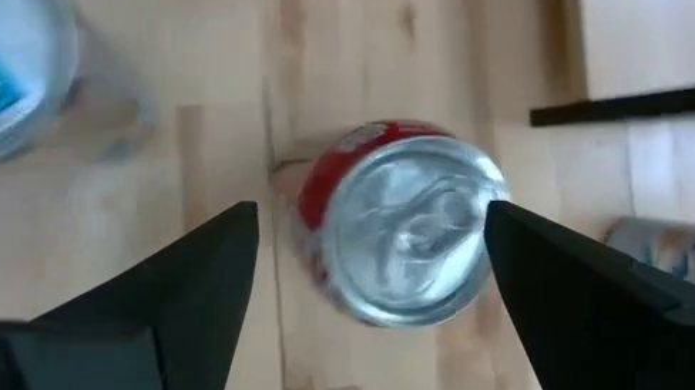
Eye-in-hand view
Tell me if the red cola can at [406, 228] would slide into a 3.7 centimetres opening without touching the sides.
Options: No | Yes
No
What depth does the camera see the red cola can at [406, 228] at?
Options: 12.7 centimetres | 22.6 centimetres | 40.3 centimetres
12.7 centimetres
